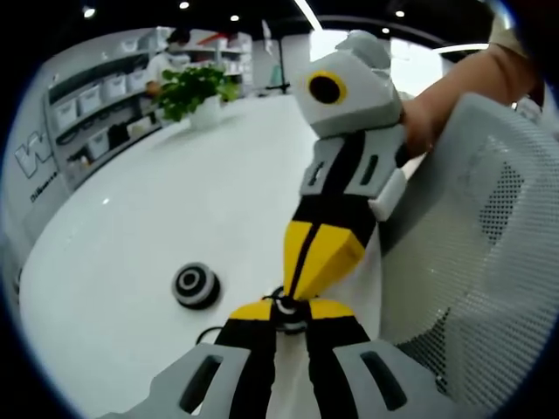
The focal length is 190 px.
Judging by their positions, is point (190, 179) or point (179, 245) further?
point (190, 179)

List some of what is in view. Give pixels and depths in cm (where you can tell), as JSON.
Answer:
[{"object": "small metal wheel", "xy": [288, 315], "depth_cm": 11.4}, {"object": "white mesh chair", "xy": [490, 227]}]

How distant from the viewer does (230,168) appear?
0.332 meters

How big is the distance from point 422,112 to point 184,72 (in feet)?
2.554

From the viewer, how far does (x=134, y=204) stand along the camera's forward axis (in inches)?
10.75

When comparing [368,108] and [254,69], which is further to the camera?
[254,69]

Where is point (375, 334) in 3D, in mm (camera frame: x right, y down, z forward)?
(70, 94, 110)

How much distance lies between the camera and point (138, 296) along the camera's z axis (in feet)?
0.454

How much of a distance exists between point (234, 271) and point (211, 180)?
0.194 metres

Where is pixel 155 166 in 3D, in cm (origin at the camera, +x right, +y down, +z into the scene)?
(-35.4, -13.3, 40.5)

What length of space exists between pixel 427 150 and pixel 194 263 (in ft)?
0.835

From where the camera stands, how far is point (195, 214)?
23.4 centimetres

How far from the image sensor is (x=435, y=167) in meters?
0.142

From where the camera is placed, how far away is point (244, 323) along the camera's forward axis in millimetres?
77

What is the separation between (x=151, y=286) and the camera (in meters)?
0.149

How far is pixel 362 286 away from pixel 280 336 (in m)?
0.081

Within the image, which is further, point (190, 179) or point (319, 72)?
point (190, 179)

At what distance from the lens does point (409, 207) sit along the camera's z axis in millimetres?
177
